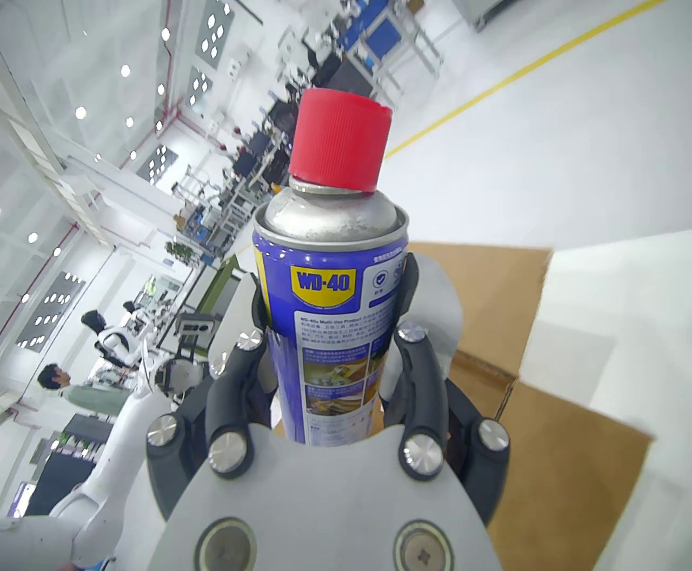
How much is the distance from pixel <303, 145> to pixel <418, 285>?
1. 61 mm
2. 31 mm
1
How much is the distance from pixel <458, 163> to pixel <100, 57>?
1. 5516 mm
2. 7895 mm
1
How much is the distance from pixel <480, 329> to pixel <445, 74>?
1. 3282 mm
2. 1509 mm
1
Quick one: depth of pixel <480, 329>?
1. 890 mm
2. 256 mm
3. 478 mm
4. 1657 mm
2
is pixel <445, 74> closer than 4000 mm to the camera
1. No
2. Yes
2
